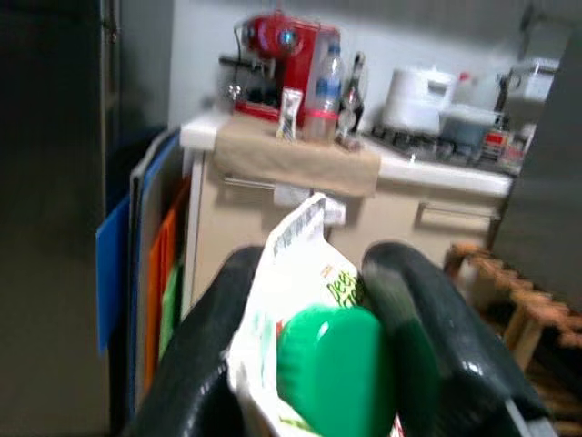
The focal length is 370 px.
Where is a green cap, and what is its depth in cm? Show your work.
Pixel: (334, 359)
Edges: (277, 371), (393, 371)
Size in the image = 393 − 277 = 116 px
Real size ≈ 2.3 cm
Depth = focal length × real size ÷ size in the image = 370 × 2.3 ÷ 116 = 7.3 cm
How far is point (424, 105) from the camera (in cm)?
103.4
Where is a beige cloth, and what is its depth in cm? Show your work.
Pixel: (247, 147)
Edges: (216, 139), (376, 179)
Size in the image = √((376 − 216)² + (179 − 139)²) = 165 px
Real size ≈ 33.4 cm
Depth = focal length × real size ÷ size in the image = 370 × 33.4 ÷ 165 = 74.9 cm
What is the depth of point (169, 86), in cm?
109.0
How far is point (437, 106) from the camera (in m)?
1.036
